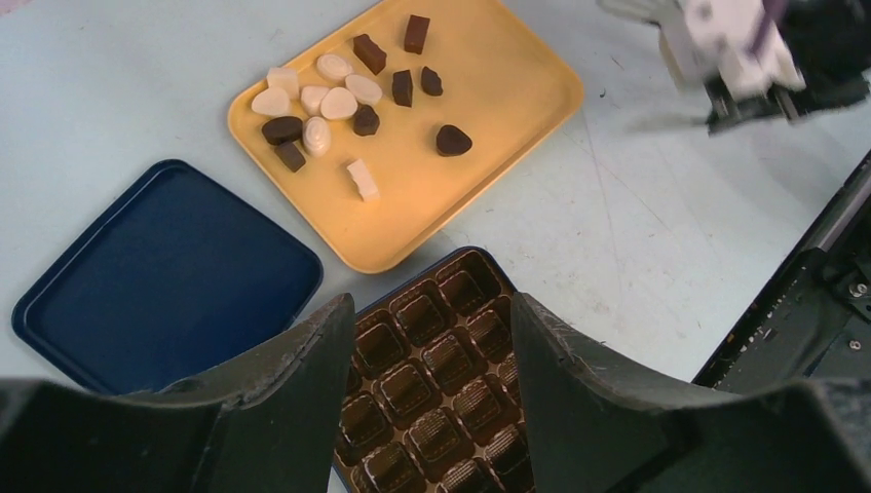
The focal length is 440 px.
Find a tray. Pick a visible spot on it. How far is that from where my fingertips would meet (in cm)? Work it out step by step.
Where the fingertips would meet: pixel (431, 300), depth ≈ 14.9 cm
Tray: pixel (513, 87), depth ≈ 45.9 cm
Forward = object depth - fingertip depth = 45.9 - 14.9 = 31.0 cm
Right of the fingertips ≈ 8.0 cm
Down from the fingertips ≈ -18.4 cm
Distance = sqrt(forward^2 + right^2 + down^2) = sqrt(31.0^2 + 8.0^2 + (-18.4)^2) = 36.9 cm
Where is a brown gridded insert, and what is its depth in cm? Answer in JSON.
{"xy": [430, 428], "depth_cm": 33.0}
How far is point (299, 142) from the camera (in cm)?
41.5
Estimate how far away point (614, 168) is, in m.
0.450
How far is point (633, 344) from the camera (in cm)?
40.6
